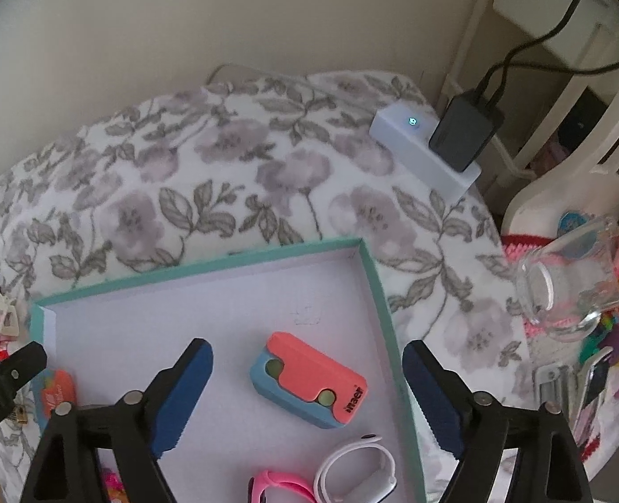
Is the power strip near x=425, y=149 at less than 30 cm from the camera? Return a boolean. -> True
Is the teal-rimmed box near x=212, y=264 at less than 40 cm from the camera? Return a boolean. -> True
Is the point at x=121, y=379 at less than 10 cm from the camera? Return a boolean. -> False
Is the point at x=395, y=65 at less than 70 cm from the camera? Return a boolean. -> True
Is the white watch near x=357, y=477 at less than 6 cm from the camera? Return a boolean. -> False
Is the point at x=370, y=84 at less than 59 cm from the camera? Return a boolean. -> True
